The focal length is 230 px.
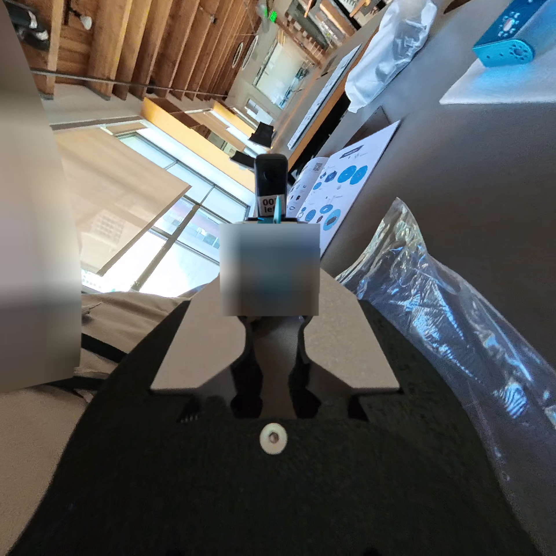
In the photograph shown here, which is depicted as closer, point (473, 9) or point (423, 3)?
point (473, 9)

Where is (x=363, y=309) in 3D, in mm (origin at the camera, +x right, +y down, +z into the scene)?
(33, 12, 90)

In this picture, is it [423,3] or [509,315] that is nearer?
[509,315]

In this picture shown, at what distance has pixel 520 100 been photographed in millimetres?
188

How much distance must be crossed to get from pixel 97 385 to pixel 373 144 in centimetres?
50.8

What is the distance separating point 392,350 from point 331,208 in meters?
0.363

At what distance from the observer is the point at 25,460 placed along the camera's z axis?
7.96 inches

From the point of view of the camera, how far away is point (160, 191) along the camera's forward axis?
10.072 feet

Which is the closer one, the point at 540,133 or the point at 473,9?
the point at 540,133

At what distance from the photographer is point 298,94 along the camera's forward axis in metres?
2.621

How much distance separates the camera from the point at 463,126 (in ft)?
0.753

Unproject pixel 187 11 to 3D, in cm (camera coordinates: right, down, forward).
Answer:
(-176.5, -518.9, 453.6)

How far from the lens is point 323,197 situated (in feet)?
1.475

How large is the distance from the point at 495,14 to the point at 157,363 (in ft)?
1.595

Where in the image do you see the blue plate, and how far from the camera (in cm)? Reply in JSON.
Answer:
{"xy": [279, 210], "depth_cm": 16.8}

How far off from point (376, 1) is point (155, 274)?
348.4 centimetres

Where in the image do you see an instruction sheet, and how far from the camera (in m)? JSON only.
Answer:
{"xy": [340, 186], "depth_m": 0.415}

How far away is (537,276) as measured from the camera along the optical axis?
5.07 inches

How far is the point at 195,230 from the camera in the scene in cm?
349.3
